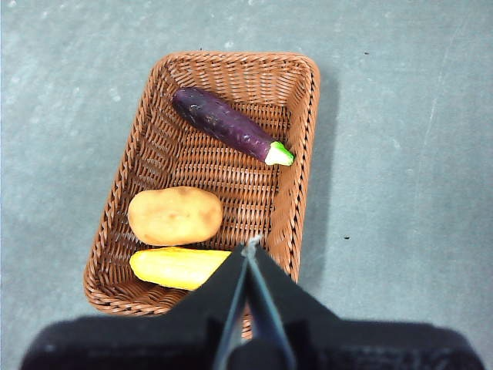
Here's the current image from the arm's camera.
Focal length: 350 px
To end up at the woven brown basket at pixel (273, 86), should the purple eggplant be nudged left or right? Right
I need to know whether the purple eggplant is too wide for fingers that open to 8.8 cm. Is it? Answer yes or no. No
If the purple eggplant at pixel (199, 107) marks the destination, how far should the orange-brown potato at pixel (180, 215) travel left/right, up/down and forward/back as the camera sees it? 0.7 cm to the right, 11.4 cm up, 6.7 cm forward
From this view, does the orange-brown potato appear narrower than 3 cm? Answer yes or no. No
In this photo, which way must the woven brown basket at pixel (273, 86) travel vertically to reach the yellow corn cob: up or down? Down
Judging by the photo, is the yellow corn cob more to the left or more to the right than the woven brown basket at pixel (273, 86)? Left
